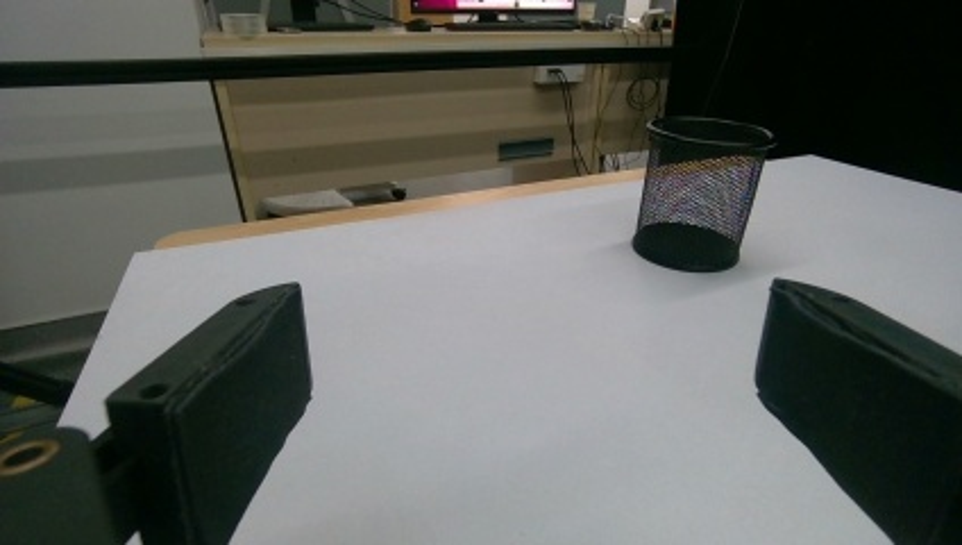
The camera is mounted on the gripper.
> Quick check: the cup at (706, 153) wider than 110 millimeters?
(1) Yes
(2) No
2
